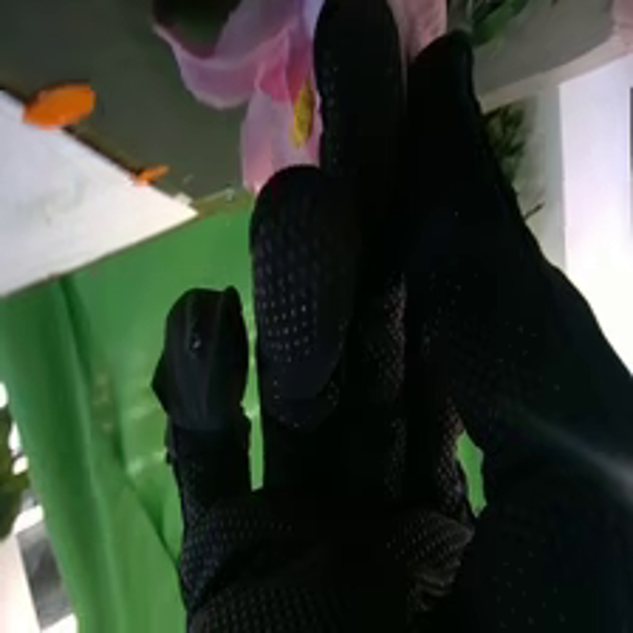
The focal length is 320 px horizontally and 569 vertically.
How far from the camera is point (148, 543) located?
47.71 inches

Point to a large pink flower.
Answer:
(219, 63)

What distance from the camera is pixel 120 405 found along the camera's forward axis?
3.750 feet

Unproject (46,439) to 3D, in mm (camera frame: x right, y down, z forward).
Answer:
(-921, 238, 1067)

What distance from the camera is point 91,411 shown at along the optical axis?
1114mm

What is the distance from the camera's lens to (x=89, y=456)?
1118mm

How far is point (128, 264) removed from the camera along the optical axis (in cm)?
111.7

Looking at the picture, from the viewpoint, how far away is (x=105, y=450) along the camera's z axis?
1.136 meters

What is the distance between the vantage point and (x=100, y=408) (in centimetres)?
112.2

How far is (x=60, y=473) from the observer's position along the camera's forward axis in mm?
1088
